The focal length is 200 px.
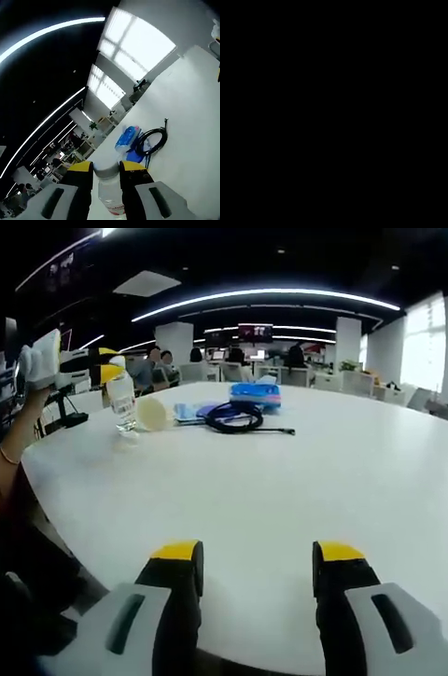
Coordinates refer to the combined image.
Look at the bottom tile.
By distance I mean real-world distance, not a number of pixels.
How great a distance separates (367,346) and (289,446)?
7.02 m

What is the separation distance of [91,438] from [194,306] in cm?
562.8

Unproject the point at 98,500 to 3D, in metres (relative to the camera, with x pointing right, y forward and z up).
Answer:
(-0.159, 0.205, -0.058)

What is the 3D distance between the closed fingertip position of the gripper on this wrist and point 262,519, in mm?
55

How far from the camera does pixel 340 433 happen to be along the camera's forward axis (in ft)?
1.24

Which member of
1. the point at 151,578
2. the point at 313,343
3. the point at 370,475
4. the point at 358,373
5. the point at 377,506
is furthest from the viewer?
the point at 313,343

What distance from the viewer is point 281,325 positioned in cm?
483.7

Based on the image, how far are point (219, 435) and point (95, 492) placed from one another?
0.24 metres

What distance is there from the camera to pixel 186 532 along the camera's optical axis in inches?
6.55

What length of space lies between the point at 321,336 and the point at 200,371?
409.0cm

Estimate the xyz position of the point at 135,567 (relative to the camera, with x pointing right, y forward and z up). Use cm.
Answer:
(-7.5, 13.0, -9.2)

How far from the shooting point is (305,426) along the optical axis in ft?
1.38

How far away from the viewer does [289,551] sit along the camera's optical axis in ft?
0.46

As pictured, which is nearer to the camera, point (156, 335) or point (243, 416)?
point (243, 416)

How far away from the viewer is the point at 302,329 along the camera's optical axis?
478.2 centimetres

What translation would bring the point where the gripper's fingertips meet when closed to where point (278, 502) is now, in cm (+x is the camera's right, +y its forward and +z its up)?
(2.8, 7.4, 0.5)

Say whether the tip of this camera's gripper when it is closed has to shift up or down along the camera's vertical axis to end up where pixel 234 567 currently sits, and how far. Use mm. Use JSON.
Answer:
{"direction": "down", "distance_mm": 28}

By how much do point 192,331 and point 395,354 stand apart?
5.76 meters

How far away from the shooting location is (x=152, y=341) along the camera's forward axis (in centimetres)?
517.0

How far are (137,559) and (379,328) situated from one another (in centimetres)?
699.6

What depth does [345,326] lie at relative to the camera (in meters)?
4.24

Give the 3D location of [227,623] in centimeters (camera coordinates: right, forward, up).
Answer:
(-0.3, 9.0, -10.8)

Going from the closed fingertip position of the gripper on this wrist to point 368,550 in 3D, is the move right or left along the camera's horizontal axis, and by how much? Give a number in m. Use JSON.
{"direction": "right", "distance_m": 0.094}

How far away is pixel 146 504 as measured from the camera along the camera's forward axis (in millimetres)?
204

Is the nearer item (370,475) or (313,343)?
(370,475)

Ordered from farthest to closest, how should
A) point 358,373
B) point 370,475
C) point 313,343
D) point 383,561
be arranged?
1. point 313,343
2. point 358,373
3. point 370,475
4. point 383,561

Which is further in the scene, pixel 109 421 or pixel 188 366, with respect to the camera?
pixel 188 366
